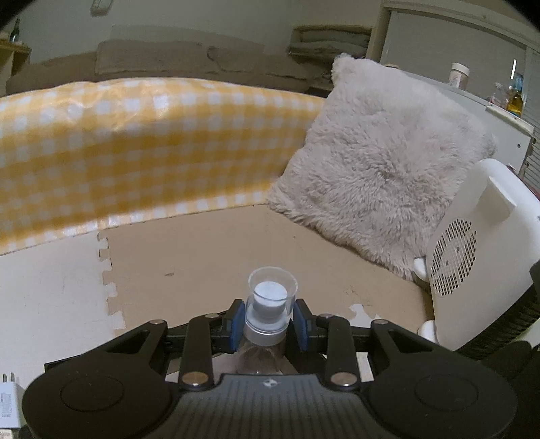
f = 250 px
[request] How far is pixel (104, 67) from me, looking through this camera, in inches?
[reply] Approx. 32.9 in.
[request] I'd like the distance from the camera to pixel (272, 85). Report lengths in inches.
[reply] Approx. 58.2 in.
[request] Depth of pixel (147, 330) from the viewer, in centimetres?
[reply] Approx. 8.8 cm.
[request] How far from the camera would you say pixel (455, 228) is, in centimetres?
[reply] Approx. 30.0 cm.
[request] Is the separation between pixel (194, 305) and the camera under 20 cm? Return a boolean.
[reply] False
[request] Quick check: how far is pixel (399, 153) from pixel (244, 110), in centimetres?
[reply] Approx. 25.4 cm.
